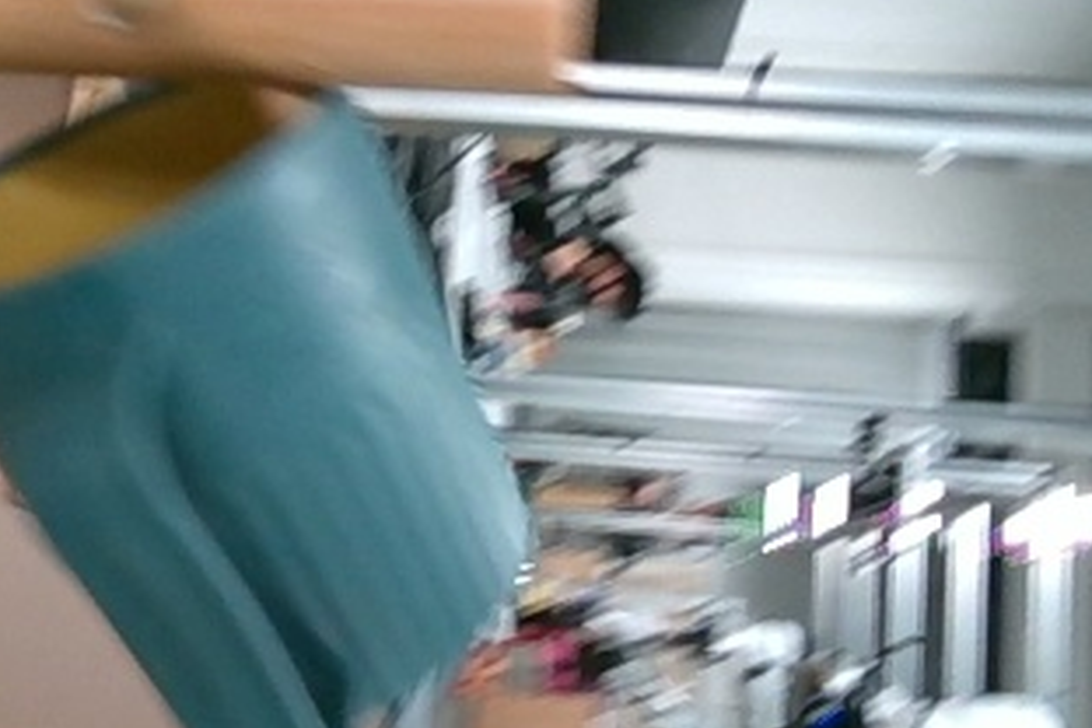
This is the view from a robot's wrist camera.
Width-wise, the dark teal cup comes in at 2.5 inches.
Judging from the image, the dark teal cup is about 4.1 inches long.
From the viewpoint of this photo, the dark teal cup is 6.7 inches away.
